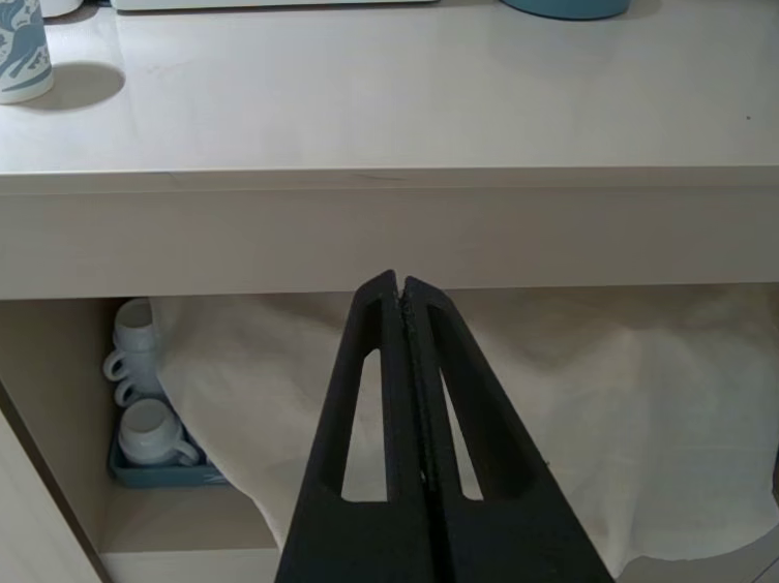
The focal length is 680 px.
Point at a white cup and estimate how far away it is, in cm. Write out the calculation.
Pixel: (155, 446)
Endpoints: (131, 406), (169, 465)
Apparent size = sqrt((169 - 131)**2 + (465 - 406)**2) = 70 px
True size ~ 8.1 cm
Distance from the camera = focal length * true size / apparent size = 680 * 8.1 / 70 = 78.7 cm
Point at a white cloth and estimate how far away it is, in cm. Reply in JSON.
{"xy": [642, 368], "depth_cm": 69.6}
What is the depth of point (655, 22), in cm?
56.0
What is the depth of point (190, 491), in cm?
78.7
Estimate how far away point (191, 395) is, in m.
0.719
